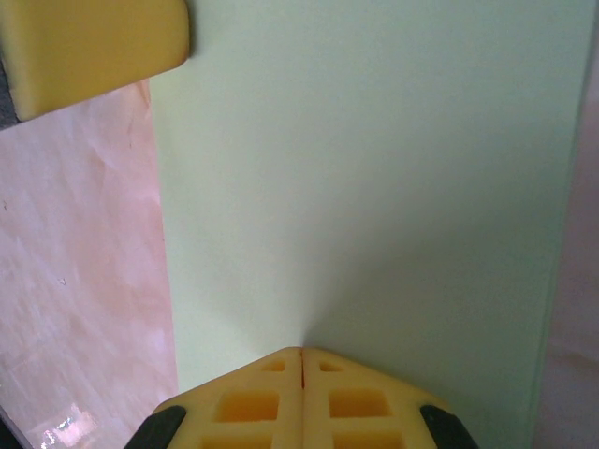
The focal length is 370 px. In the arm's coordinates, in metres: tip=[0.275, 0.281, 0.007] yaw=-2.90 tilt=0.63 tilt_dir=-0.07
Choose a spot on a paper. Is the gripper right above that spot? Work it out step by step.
Paper: pixel (374, 187)
Spot straight below the gripper: (304, 365)
Error right in the picture ≈ 0.017 m
Error up in the picture ≈ 0.047 m
Picture right, in the arm's axes = (cos(yaw), sin(yaw)) = (cos(-2.90), sin(-2.90)) = (-0.971, -0.239)
Picture up, in the arm's axes = (-sin(yaw), cos(yaw)) = (0.239, -0.971)
Move = error right × picture right + error up × picture up = 0.017 × (-0.971, -0.239) + 0.047 × (0.239, -0.971) = (-0.005, -0.050) m
New position = tip + move = (0.275, 0.281) + (-0.005, -0.050) = (0.270, 0.231) m
Distance to move = √((-0.005)² + (-0.050)²) = 0.050 m
Lined up (within 0.02 m)? 0.050 ≥ 0.02, so no
